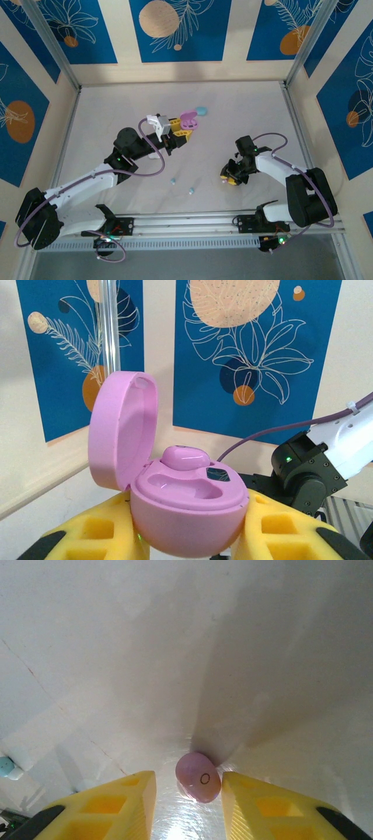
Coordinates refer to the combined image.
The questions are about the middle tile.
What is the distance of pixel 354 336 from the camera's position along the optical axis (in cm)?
53.3

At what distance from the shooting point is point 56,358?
2.033 feet

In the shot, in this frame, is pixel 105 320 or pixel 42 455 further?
pixel 105 320

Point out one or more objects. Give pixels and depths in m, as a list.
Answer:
- open pink charging case [187,513]: 0.060 m

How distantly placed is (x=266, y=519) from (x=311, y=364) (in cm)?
61.6

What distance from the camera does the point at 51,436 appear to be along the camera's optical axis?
64.4cm

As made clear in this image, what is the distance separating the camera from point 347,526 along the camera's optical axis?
0.54m

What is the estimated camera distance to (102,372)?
0.79 m

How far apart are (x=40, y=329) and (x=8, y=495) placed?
0.42 metres

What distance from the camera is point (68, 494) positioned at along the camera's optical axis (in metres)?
0.62

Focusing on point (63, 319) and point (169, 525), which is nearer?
point (169, 525)

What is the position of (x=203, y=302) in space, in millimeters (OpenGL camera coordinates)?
(46, 330, -645)

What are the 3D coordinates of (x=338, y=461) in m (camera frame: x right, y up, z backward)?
(0.174, -0.048, -0.261)

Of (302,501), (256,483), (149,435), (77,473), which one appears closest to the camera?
(149,435)

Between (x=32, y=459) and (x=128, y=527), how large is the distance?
26.22 inches

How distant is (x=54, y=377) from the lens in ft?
2.04

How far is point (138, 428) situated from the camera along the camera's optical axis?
101 mm

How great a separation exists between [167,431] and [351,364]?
560 millimetres
